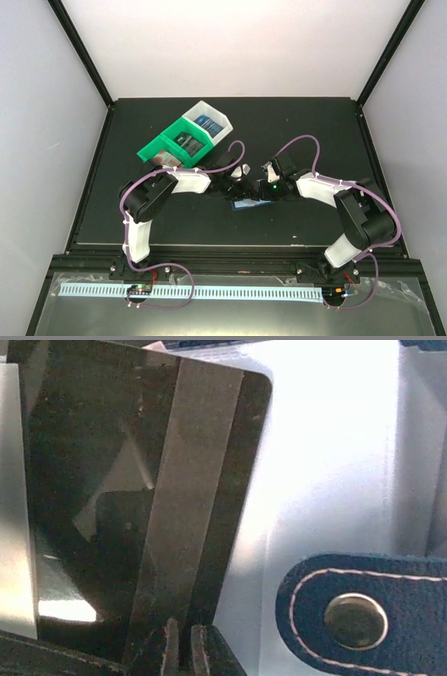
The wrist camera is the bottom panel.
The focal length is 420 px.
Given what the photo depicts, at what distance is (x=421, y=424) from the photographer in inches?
3.24

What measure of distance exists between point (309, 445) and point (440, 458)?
2.4 cm

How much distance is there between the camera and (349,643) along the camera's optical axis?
7.7 centimetres

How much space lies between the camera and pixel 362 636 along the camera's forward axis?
7.6cm

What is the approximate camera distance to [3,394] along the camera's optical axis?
8.5cm

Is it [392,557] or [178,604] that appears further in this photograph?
[178,604]

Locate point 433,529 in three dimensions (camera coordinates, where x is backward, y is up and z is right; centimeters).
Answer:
(-8.7, -0.4, 4.1)

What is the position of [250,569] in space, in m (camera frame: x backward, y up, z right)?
(-0.096, -0.014, 0.006)

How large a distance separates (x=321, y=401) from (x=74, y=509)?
0.058m

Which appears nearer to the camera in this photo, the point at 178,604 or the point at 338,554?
the point at 338,554

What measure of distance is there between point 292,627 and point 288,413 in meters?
0.042

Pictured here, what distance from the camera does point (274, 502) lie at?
0.092 metres

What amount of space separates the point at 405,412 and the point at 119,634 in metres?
0.075

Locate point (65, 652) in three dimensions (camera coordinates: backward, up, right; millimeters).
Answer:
(-74, -27, -29)

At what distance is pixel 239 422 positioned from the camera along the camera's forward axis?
9.0cm

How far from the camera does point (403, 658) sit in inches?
2.94

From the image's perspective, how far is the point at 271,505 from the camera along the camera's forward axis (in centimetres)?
9.2

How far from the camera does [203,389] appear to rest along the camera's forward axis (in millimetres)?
88

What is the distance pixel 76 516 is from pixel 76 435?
0.062 ft
